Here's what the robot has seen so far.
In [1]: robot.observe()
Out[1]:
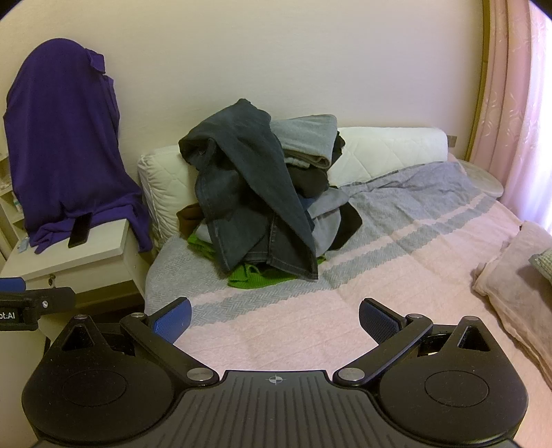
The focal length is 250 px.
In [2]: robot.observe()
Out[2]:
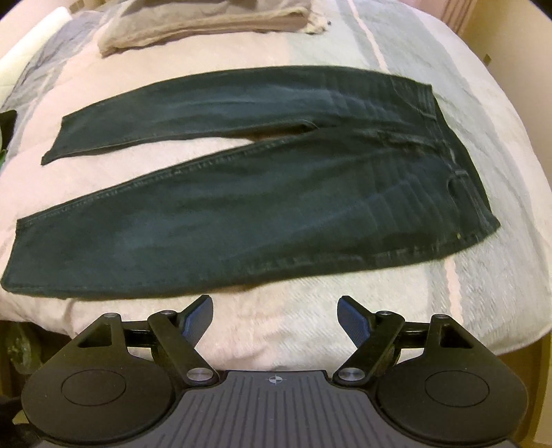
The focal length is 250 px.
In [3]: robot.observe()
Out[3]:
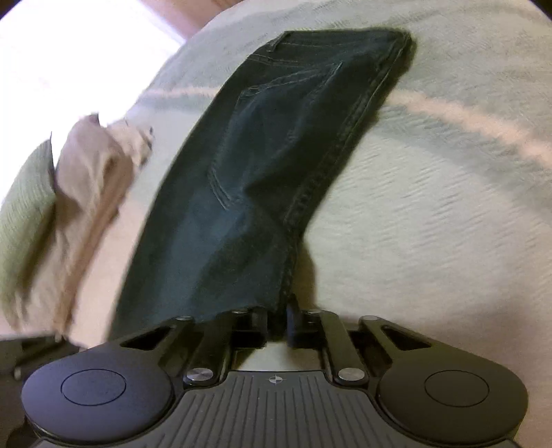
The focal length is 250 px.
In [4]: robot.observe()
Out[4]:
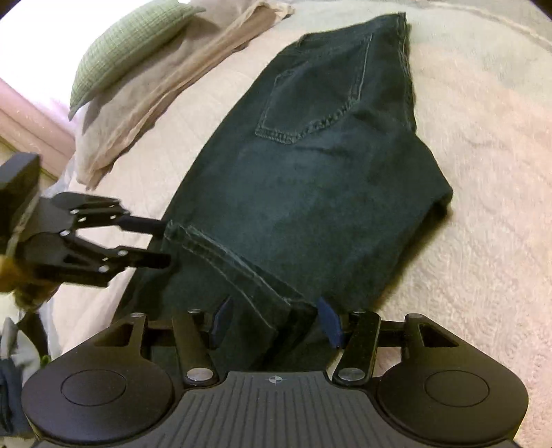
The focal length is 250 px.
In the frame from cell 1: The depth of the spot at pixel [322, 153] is 18.2 centimeters.
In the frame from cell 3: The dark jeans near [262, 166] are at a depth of 20.9 centimeters.
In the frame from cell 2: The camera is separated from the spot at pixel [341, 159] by 39.0 centimeters.
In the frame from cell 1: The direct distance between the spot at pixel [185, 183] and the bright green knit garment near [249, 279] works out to 10.7 centimeters.
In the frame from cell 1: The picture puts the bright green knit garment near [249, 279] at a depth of 18.8 centimeters.
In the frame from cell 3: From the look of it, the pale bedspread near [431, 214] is 13.0 centimeters from the camera.
